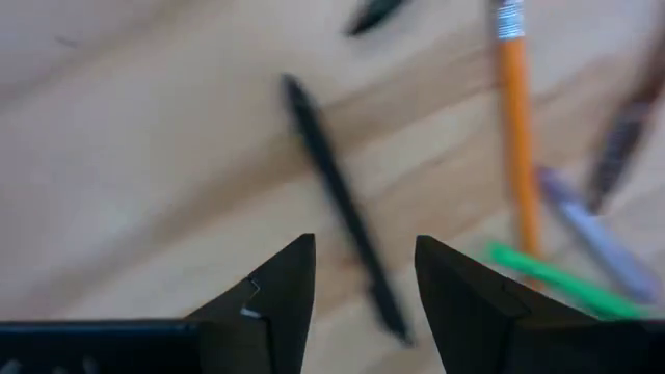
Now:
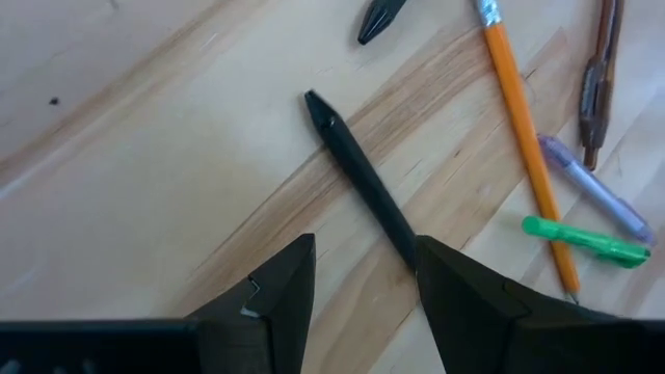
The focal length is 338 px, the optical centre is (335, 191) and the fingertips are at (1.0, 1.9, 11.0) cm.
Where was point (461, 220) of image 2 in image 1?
[427, 229]
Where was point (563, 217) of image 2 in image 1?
[548, 254]
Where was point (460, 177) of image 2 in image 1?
[436, 187]
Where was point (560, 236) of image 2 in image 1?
[530, 271]
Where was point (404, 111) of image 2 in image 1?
[390, 110]
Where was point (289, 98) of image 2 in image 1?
[264, 76]
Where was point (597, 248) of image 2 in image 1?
[572, 293]
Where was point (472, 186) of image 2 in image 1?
[446, 199]
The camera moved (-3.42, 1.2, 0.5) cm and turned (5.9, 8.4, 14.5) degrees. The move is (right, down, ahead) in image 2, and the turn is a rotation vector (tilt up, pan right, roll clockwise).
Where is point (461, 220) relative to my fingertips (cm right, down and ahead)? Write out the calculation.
Match in image 1: (427, 229)
Lens distortion: small
With the camera's turn undone = (427, 229) rotated by (-5.9, -8.4, -14.5) degrees = (388, 245)
Disparity in x = 388 - 461 = -73 px
Pixels from centre = 388 - 335 = 53 px
Depth = (focal length * move right - pixels from centre * move ahead) / disparity = (338 * (-3.42) - 53 * 0.5) / (-73) = (-1155.96 - 26.5) / (-73) = -1182.46 / (-73) = 16.2 cm
Right of the camera = (x - centre x) * depth / focal length = (461 - 335) * 16.2 / 338 = 6.0 cm
Down from the camera = (y - centre y) * depth / focal length = (220 - 191) * 16.2 / 338 = 1.4 cm
Offset = (right, down, depth) - fingertips = (6.0, 1.4, 16.2) - (1.0, 1.9, 11.0) = (5.0, -0.5, 5.2) cm
Is that point where the fingertips would close? no
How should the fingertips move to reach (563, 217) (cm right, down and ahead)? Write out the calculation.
Match in image 1: (548, 254)
Lens distortion: small
With the camera's turn undone = (548, 254) rotated by (-5.9, -8.4, -14.5) degrees = (500, 238)
Disparity in x = 500 - 563 = -63 px
Pixels from centre = 500 - 335 = 165 px
Depth = (focal length * move right - pixels from centre * move ahead) / disparity = (338 * (-3.42) - 165 * 0.5) / (-63) = (-1155.96 - 82.5) / (-63) = -1238.46 / (-63) = 19.7 cm
Right of the camera: about 13.5 cm
Down from the camera: about 1.6 cm
Offset = (right, down, depth) - fingertips = (13.5, 1.6, 19.7) - (1.0, 1.9, 11.0) = (12.5, -0.3, 8.7) cm
Is that point where the fingertips would close? no
